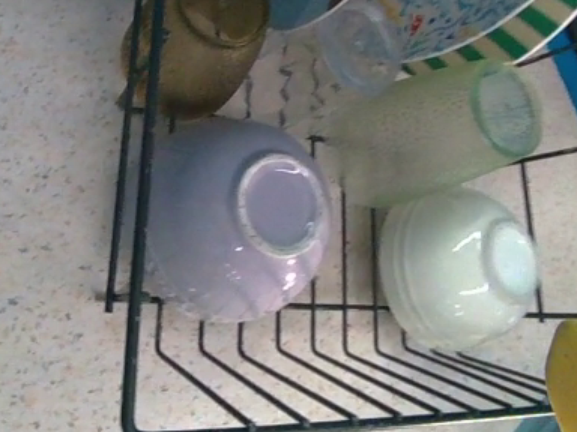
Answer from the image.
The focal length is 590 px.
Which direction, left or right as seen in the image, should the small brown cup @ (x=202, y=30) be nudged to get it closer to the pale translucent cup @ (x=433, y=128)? right
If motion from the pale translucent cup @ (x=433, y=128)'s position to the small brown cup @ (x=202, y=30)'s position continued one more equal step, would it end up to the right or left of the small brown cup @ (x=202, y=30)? left
